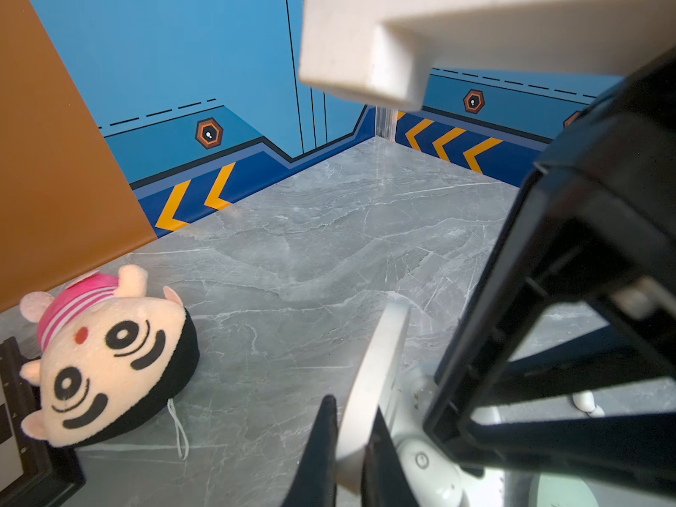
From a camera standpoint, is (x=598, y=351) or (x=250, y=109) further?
(x=250, y=109)

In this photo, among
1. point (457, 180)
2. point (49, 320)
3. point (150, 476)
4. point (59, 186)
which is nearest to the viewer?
point (150, 476)

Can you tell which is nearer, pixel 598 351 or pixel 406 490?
pixel 406 490

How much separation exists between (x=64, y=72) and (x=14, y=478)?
0.371 meters

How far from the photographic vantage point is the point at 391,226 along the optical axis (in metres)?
0.469

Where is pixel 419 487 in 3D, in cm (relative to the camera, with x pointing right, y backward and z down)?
(2.4, -8.4, 6.4)

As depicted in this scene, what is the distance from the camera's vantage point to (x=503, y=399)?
9.9cm

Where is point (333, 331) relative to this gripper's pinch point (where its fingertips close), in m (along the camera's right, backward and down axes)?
(-0.009, -0.238, 0.035)

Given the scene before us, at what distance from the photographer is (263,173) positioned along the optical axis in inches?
22.83

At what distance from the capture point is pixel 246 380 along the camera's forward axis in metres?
0.297

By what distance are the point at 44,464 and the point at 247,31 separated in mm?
531

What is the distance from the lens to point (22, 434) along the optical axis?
23.4 cm

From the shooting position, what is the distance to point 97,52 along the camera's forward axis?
0.346m

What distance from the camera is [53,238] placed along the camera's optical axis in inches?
15.47

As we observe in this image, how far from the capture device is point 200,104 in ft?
1.468

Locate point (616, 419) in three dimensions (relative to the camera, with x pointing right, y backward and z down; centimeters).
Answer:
(6.7, -6.6, 3.7)

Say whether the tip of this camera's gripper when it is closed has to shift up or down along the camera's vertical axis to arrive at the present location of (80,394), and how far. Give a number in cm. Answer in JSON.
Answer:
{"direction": "down", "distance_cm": 4.6}

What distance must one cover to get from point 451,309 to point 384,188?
11.04 inches

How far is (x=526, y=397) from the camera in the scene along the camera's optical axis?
0.095 meters

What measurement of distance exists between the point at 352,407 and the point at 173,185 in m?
0.498

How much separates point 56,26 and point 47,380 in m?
0.344

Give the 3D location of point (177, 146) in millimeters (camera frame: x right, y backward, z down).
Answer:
(-249, -451, -156)

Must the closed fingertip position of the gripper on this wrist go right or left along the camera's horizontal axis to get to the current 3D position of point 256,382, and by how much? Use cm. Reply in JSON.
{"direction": "left", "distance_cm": 8.5}

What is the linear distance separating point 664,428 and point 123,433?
355 mm

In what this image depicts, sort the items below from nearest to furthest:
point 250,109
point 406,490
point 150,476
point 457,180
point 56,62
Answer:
point 406,490 → point 150,476 → point 56,62 → point 250,109 → point 457,180

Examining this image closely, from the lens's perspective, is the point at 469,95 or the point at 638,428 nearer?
the point at 638,428

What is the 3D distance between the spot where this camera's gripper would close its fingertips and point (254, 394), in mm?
224
